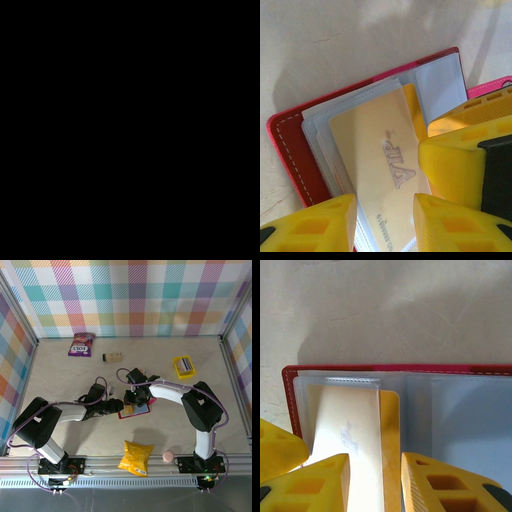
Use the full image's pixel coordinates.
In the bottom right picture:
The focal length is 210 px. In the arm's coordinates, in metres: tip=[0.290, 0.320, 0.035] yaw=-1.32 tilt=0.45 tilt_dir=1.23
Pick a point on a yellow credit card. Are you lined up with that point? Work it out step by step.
Yellow credit card: pixel (390, 434)
Where the gripper would land: (380, 456)
Error right in the image ~ 0.005 m
Error up in the image ~ 0.013 m
Image right, in the arm's axes = (cos(yaw), sin(yaw)) = (cos(-1.32), sin(-1.32)) = (0.248, -0.969)
Image up, in the arm's axes = (-sin(yaw), cos(yaw)) = (0.969, 0.248)
Move = error right * image right + error up * image up = 0.005 * (0.248, -0.969) + 0.013 * (0.969, 0.248) = (0.014, -0.002) m
Goal = tip + move = (0.290, 0.320) + (0.014, -0.002) = (0.304, 0.318) m
Length of the move = sqrt(0.014**2 + (-0.002)**2) = 0.014 m
Lined up (within 0.02 m)? 0.014 < 0.02, so yes
